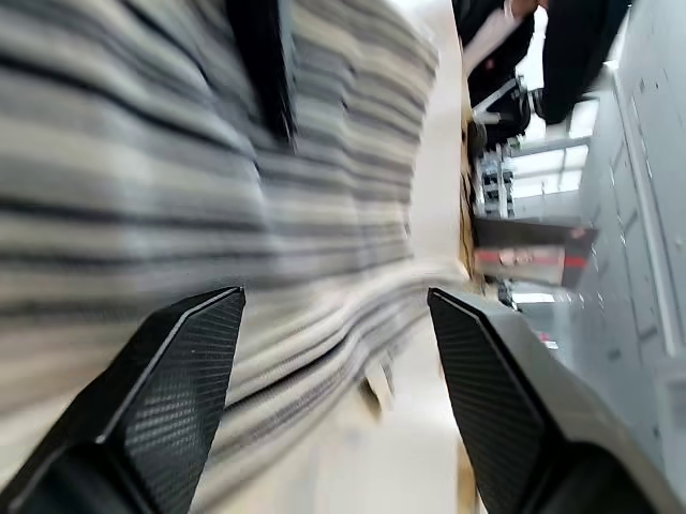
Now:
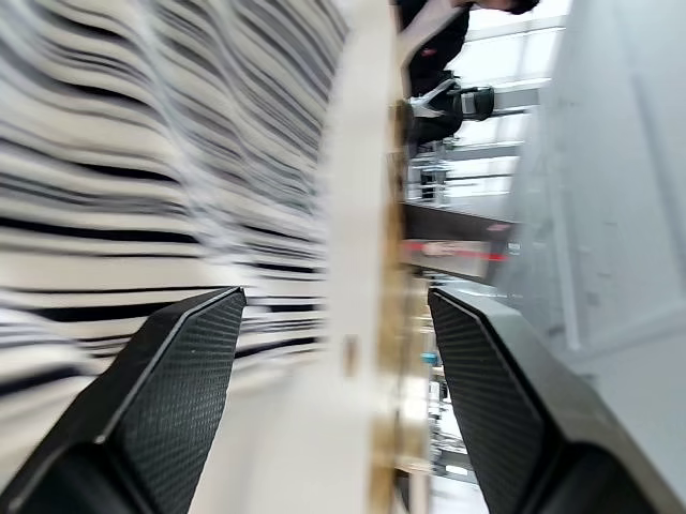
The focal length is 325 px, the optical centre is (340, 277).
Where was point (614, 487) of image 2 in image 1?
on the gripper
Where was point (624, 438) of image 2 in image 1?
on the gripper
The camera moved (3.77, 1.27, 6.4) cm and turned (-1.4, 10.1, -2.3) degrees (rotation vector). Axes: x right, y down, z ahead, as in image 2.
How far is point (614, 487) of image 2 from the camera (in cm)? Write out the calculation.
In image 1: it moves with the camera, so can't triangulate
Depth by eye ≈ 4.6 cm
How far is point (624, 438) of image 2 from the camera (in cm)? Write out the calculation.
In image 1: it moves with the camera, so can't triangulate
Depth by eye ≈ 4.9 cm
